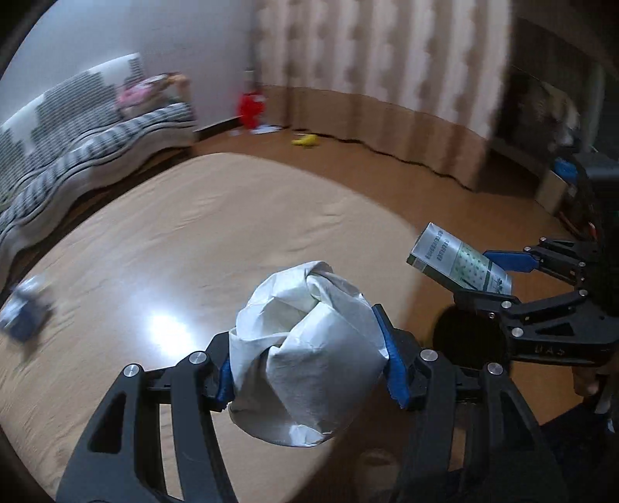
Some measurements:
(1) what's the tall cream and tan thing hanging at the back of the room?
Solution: It's a curtain.
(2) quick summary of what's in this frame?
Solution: An indoor room with a rounded wooden table, a sofa and a curtain, seen past two black grippers with blue pads that are each at an object.
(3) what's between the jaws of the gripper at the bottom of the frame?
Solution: A crumpled white bundle that looks like paper or thin wrapping.
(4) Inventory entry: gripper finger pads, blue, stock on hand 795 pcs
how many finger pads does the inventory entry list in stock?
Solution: 795 pcs
(5) The curtain at 387,58 is how far from the camera? (in centimetres) Number only.
Solution: 118.2
(6) What's the distance between the round wooden bench at 217,240 and the curtain at 387,58? (in centimetres) Number only.
Solution: 173.1
